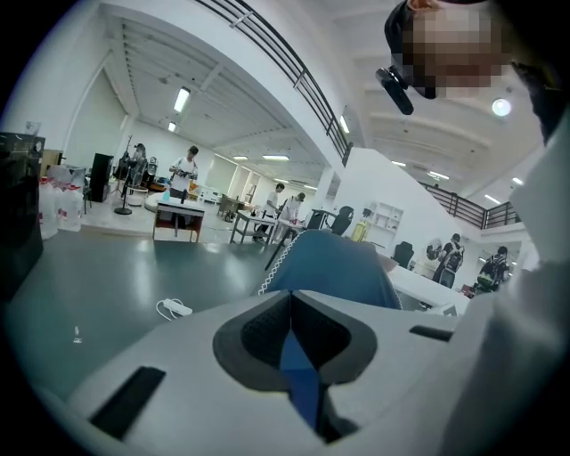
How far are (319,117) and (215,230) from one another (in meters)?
3.735

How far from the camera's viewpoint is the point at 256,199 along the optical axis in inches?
255.95

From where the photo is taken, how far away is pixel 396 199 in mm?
3108

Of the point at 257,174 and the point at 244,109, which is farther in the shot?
the point at 257,174

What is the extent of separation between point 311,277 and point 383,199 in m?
4.174

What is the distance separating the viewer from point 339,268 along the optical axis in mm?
275

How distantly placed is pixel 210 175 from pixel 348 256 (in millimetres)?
6531

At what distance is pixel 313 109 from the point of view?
236.4cm

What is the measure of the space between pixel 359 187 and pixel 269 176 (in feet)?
13.996

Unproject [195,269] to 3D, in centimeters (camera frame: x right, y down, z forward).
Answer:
(-90.4, 44.4, 113.6)

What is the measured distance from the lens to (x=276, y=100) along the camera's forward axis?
5.214 feet

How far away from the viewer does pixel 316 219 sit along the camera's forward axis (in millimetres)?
3108

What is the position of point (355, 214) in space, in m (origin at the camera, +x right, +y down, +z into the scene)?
(2.032, -0.308, 3.708)

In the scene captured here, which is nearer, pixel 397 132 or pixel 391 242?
pixel 391 242

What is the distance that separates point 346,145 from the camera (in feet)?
13.354

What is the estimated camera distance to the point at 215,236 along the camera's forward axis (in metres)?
2.781

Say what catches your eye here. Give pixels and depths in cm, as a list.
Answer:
- chair (342, 219): 178.2 cm

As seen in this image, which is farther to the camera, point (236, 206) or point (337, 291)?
point (236, 206)
